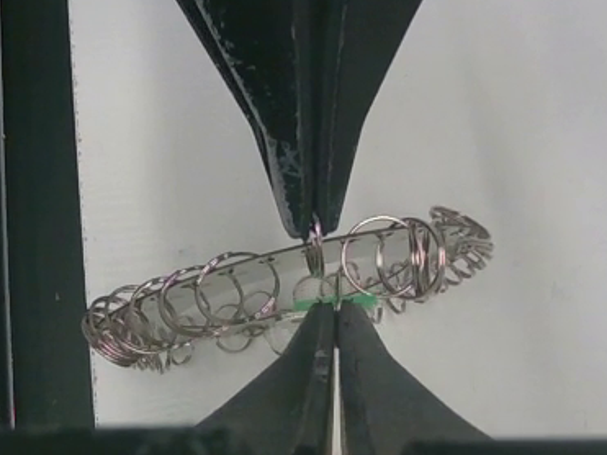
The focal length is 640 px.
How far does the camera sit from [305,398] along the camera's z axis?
0.090 meters

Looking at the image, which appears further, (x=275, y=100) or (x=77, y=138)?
(x=77, y=138)

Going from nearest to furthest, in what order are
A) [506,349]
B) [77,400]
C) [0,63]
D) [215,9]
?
[215,9] < [77,400] < [506,349] < [0,63]

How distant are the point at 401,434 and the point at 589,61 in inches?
13.79

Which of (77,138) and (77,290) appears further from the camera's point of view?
(77,138)

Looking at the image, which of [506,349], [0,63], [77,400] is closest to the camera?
[77,400]

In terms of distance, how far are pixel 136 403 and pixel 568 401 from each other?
20.3 cm

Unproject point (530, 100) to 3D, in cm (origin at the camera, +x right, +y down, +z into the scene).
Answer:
(12.7, -7.1, 35.2)

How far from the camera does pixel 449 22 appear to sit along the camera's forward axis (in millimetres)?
362

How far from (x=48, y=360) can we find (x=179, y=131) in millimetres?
123

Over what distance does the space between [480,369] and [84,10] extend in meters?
0.270

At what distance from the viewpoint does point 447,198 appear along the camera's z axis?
327mm

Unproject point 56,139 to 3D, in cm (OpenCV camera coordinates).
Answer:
(-11.9, -4.2, 31.6)

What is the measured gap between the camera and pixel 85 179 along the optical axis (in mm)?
310

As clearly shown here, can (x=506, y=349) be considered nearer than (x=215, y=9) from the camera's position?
No

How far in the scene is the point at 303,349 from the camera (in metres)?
0.113

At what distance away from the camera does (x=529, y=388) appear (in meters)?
0.301

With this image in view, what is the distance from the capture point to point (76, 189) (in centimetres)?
31.0

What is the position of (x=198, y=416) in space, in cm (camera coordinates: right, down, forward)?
(-4.6, 8.3, 28.2)

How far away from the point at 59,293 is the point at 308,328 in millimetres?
201

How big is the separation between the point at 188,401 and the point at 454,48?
23.5 centimetres

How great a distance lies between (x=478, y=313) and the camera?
0.310m

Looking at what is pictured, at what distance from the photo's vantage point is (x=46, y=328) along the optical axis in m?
0.289
